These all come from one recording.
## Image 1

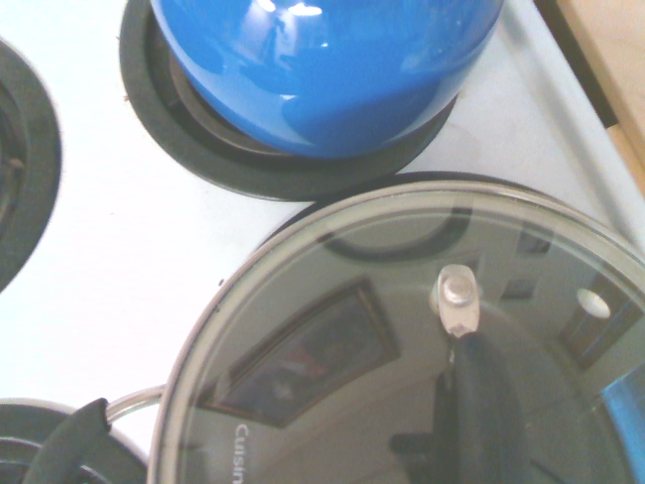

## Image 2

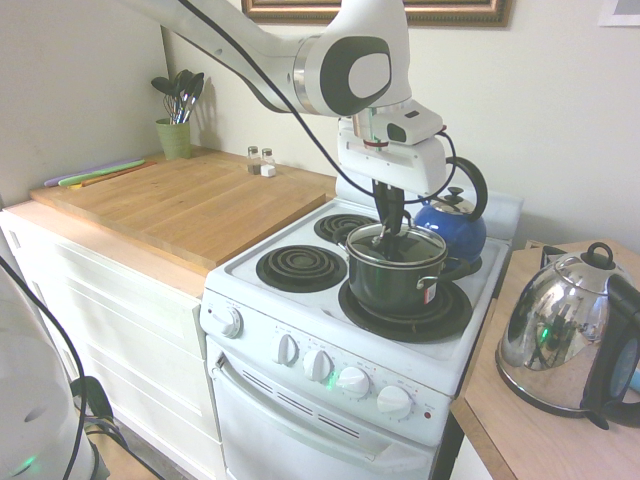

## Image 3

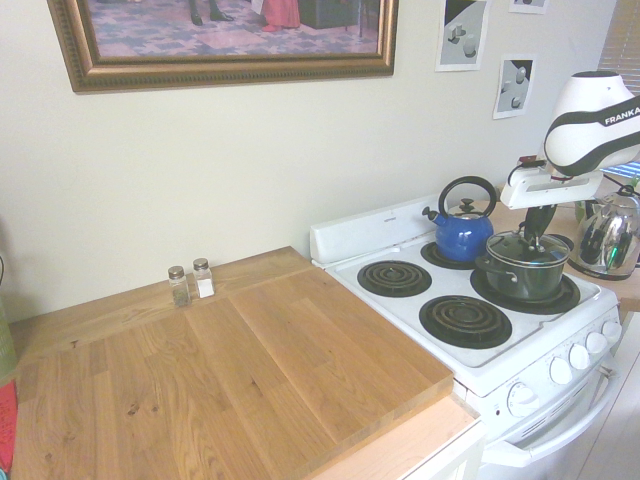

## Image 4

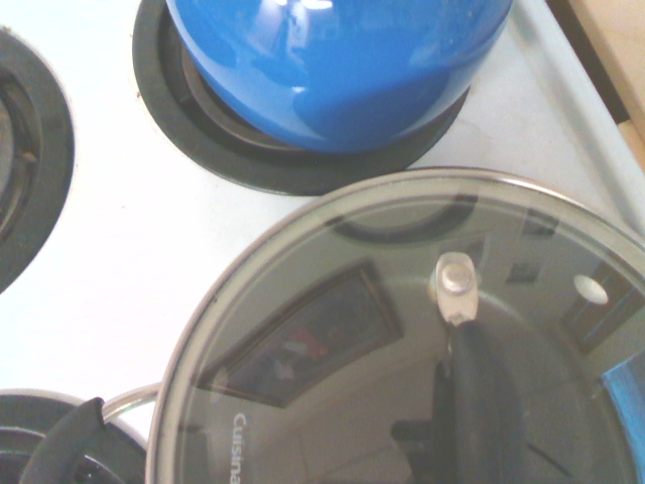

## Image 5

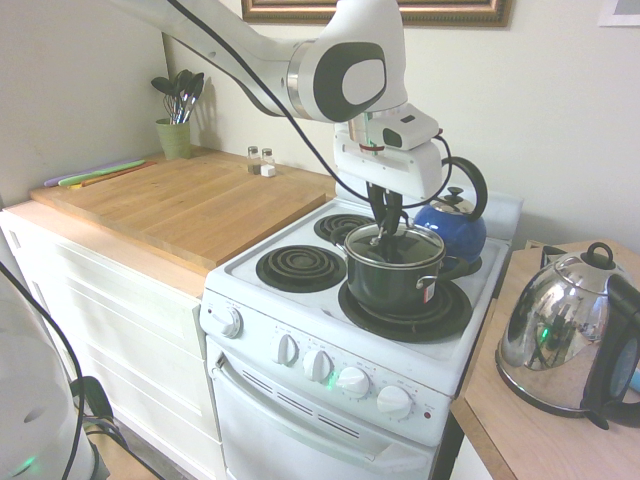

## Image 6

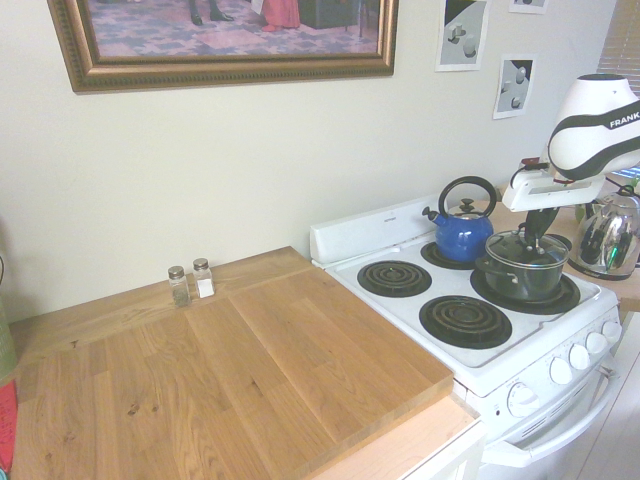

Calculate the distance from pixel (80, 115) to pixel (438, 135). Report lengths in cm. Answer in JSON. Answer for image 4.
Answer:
{"result_cm": 21.3}
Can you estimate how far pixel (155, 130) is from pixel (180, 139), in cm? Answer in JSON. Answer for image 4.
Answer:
{"result_cm": 1.8}
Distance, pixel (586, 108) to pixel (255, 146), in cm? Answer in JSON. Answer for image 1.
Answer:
{"result_cm": 20.4}
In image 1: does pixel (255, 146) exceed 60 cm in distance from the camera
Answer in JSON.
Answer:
{"result": false}
